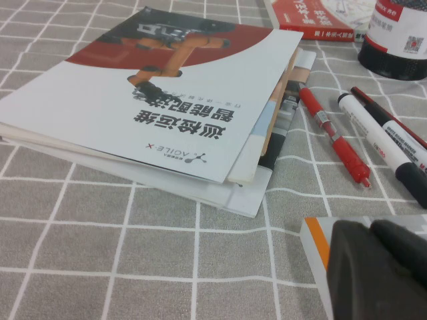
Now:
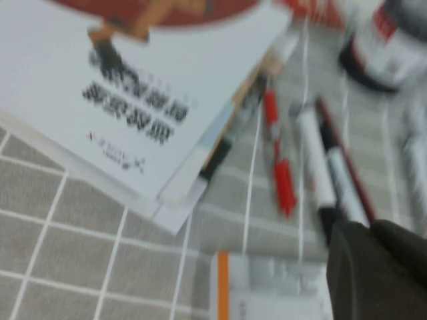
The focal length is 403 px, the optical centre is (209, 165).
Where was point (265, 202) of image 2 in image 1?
[336, 176]
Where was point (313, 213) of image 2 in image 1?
[391, 178]
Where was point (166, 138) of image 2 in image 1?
[219, 135]
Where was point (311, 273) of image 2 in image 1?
[413, 221]
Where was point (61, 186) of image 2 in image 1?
[131, 195]
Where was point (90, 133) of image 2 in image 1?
[149, 144]
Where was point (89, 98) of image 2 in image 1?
[141, 121]
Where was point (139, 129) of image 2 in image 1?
[192, 133]
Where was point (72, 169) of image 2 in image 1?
[139, 180]
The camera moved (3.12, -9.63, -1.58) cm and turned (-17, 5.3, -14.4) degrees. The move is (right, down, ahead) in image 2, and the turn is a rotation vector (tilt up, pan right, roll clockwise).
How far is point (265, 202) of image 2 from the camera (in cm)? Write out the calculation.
In image 1: (336, 176)
Lens distortion: small
Corrected for the turn = (336, 176) rotated by (17, -5.3, 14.4) degrees = (307, 83)
Parallax in y = 83 - 202 = -119 px
Pixels from centre = 83 - 165 = -82 px
Depth = (focal length * move down - pixels from centre * move ahead) / parallax = (403 * (-9.63) - (-82) * (-1.58)) / (-119) = (-3880.89 - 129.56) / (-119) = -4010.45 / (-119) = 33.7 cm
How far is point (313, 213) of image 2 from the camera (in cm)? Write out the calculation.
In image 1: (391, 178)
Lens distortion: small
Corrected for the turn = (391, 178) rotated by (17, -5.3, 14.4) degrees = (357, 99)
Parallax in y = 99 - 213 = -114 px
Pixels from centre = 99 - 165 = -66 px
Depth = (focal length * move down - pixels from centre * move ahead) / parallax = (403 * (-9.63) - (-66) * (-1.58)) / (-114) = (-3880.89 - 104.28) / (-114) = -3985.17 / (-114) = 35.0 cm
